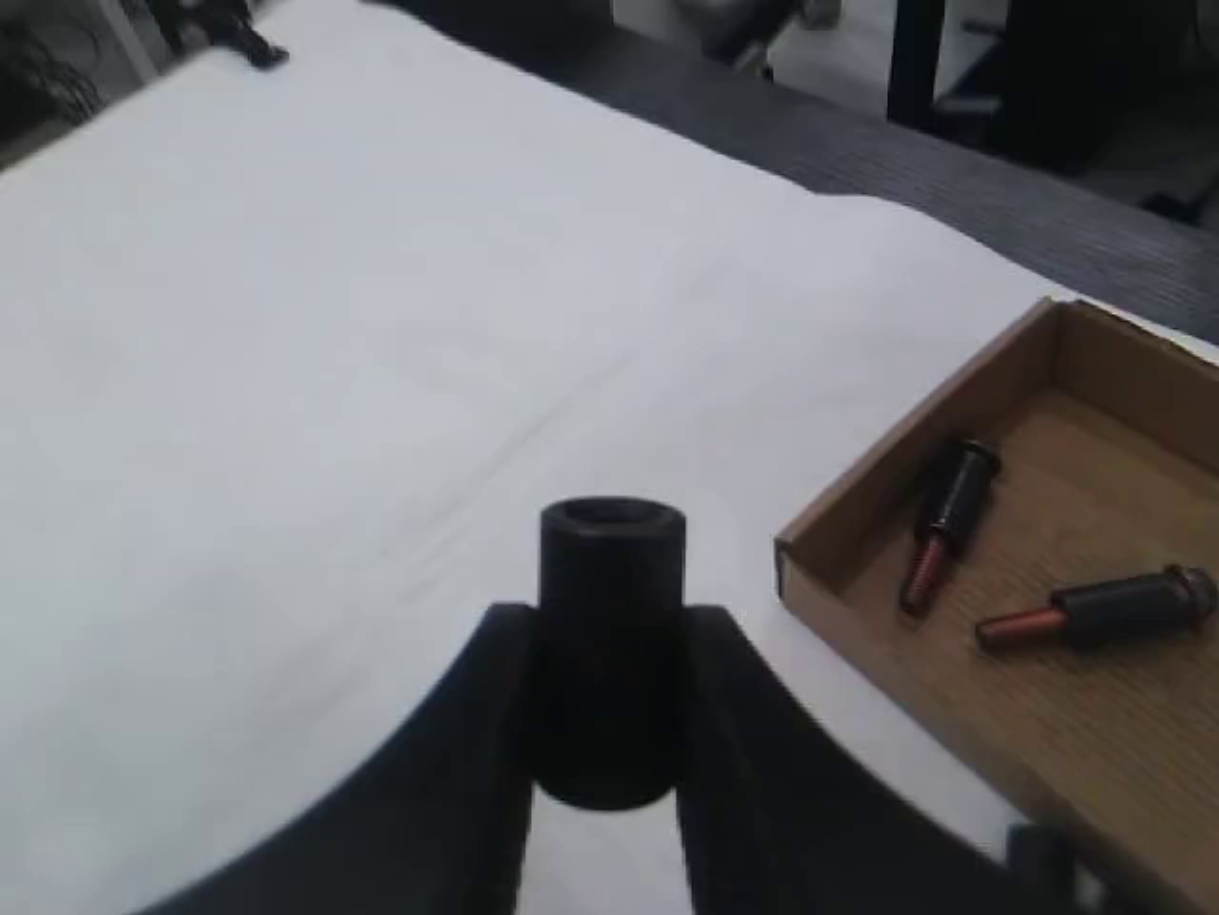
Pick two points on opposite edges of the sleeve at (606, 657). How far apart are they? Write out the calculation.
Real span ≈ 3.7 cm
Endpoints: (602, 811), (612, 496)
Span in the image = √((612 - 602)² + (811 - 496)²) = 315 px
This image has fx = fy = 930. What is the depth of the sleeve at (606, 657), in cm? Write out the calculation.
Distance from the camera = focal length · real span / span in the image = 930 · 3.7 / 315 = 10.9 cm
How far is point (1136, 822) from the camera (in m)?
0.273
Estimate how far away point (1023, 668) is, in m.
0.307
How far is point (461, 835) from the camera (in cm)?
6.8
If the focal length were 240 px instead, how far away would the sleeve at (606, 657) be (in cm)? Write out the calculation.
Distance from the camera = focal length · real span / span in the image = 240 · 3.7 / 315 = 2.8 cm
